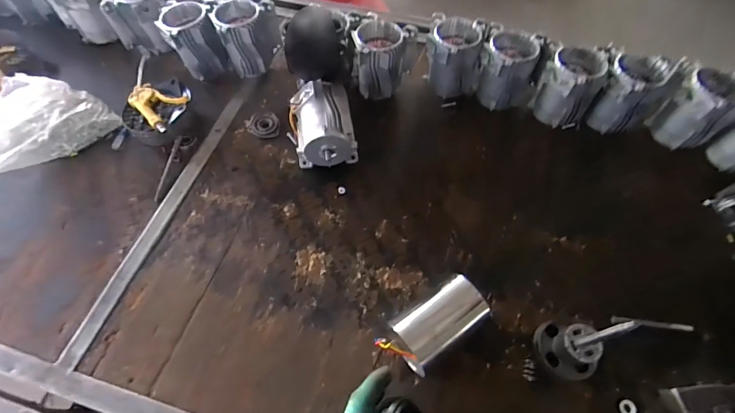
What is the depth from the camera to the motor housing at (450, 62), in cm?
80.9
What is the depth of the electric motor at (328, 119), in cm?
73.7
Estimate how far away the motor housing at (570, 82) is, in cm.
78.5
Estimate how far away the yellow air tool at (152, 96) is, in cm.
78.4
